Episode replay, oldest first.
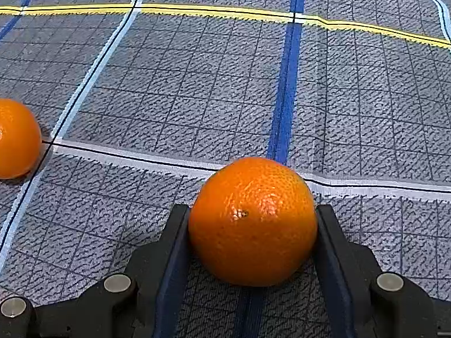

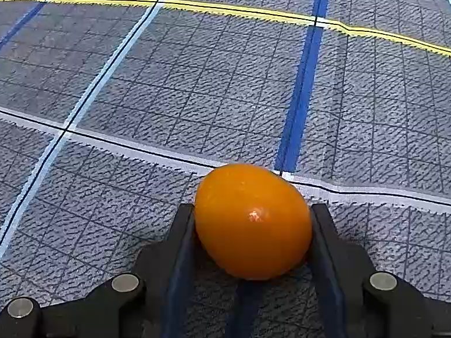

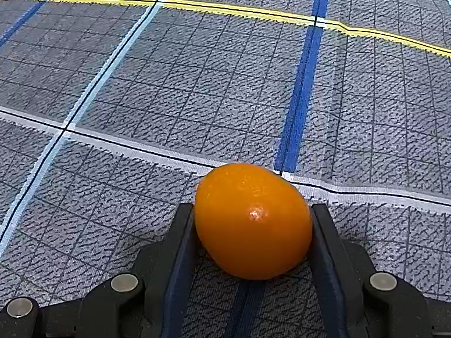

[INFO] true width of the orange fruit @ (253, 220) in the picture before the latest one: 1.3 inches.
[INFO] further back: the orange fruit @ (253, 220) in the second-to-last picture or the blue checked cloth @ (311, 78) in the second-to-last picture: The blue checked cloth.
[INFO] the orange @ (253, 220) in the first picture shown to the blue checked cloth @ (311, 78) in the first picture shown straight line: 3.8 inches.
